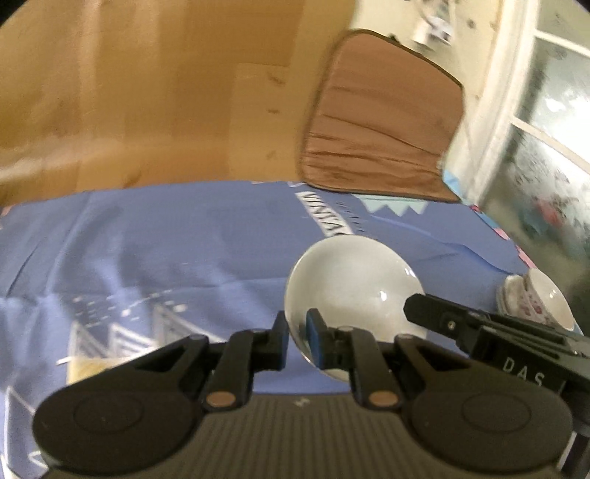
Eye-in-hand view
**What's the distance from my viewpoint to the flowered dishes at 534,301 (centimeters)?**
Approx. 20.3 cm.

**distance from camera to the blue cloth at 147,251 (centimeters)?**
Approx. 25.4 cm.

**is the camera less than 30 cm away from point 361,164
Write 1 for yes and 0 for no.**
0

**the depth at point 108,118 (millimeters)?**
Approx. 326 mm.

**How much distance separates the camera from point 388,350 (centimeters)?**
Approx. 9.0 cm.

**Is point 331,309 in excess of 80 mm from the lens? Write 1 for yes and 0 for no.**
1

